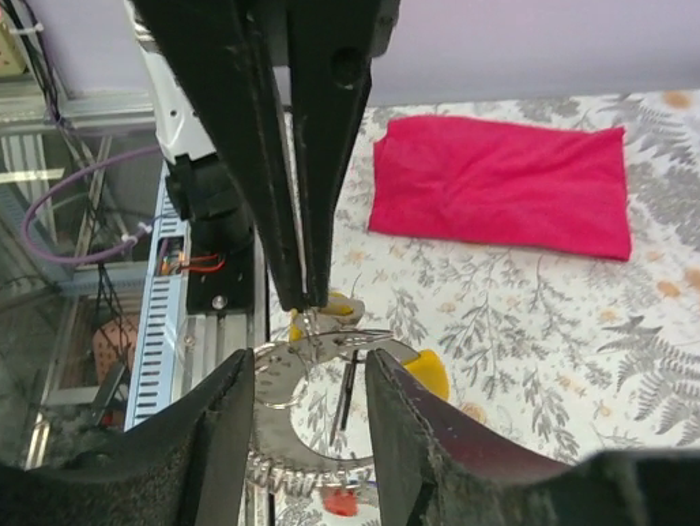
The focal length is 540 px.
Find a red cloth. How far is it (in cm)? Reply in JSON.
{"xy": [459, 177], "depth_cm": 63.0}
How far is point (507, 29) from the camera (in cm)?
73.2
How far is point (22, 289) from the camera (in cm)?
57.8
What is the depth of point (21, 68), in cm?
79.2
